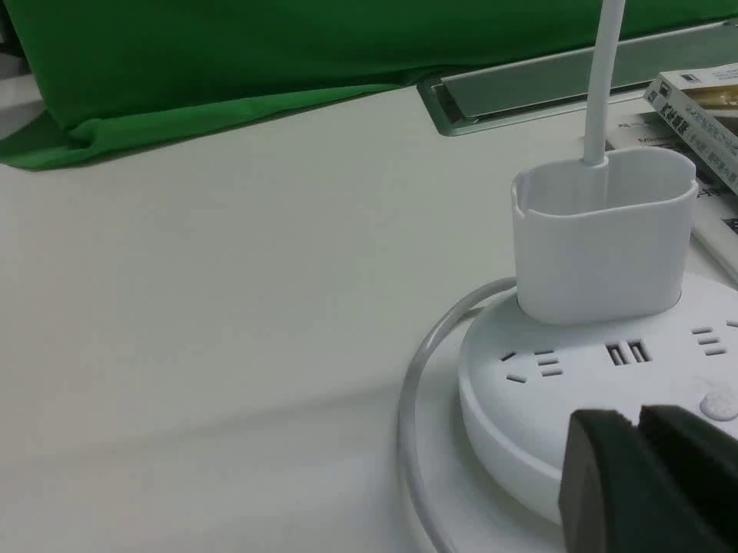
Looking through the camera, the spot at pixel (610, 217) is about 26.0 centimetres away.
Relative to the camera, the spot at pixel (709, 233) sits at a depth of 37.6 centimetres.
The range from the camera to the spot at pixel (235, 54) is 59.2 centimetres.
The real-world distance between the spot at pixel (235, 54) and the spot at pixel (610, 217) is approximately 42.3 centimetres.
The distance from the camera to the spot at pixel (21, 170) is 61.7 centimetres.
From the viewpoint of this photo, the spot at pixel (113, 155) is 60.8 centimetres away.
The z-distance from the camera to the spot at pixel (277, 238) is 45.4 centimetres.
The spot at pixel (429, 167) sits 49.7 centimetres from the camera.
